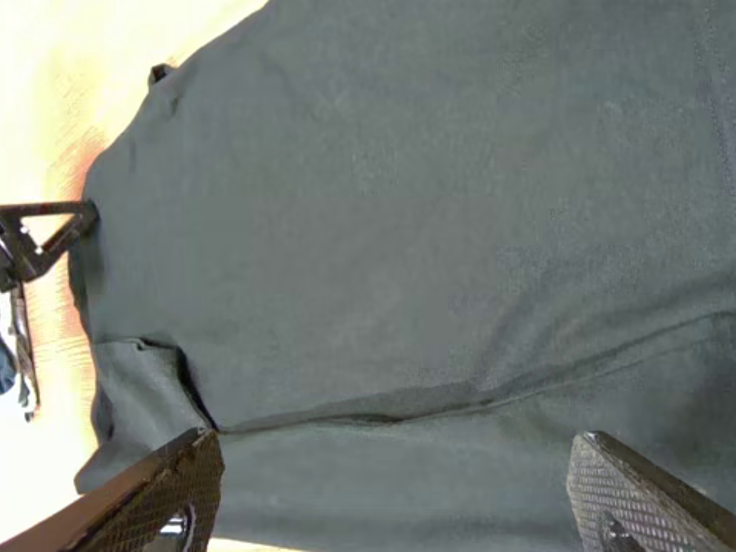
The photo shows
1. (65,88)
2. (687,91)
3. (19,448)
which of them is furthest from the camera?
(19,448)

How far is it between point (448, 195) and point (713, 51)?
129 mm

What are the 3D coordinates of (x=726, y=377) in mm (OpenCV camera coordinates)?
(142, 40, 188)

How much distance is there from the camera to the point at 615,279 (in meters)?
0.213

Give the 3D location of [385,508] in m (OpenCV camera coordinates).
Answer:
(0.011, 0.143, 0.306)

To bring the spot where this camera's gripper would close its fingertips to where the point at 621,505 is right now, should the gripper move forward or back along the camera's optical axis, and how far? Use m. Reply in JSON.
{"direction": "back", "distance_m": 0.022}

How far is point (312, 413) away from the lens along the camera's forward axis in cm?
34.5

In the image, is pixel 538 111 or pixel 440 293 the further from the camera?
pixel 440 293

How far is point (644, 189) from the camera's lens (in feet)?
0.666

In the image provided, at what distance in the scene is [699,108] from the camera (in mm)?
188

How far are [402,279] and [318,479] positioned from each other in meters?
0.158

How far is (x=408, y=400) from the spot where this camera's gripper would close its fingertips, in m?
0.201

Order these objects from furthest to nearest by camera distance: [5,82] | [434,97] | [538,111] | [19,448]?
[19,448] > [5,82] > [434,97] > [538,111]

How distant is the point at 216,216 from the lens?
401 mm

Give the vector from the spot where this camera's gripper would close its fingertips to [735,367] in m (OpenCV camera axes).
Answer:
(0.139, 0.001, 0.091)

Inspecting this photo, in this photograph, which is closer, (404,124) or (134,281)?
(404,124)

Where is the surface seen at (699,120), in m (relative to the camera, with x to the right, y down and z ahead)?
(0.132, -0.062, 0.188)

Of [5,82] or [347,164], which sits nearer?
[347,164]

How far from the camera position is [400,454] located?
0.973 feet

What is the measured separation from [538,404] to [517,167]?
0.380ft

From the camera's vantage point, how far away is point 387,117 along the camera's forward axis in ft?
0.942

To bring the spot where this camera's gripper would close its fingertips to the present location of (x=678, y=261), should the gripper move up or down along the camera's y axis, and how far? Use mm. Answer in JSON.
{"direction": "up", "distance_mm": 40}

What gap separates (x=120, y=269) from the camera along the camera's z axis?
51.3 centimetres

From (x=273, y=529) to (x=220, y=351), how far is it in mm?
143

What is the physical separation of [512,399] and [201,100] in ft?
1.083

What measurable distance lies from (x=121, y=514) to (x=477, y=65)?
24.5 centimetres

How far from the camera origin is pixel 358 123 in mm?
302
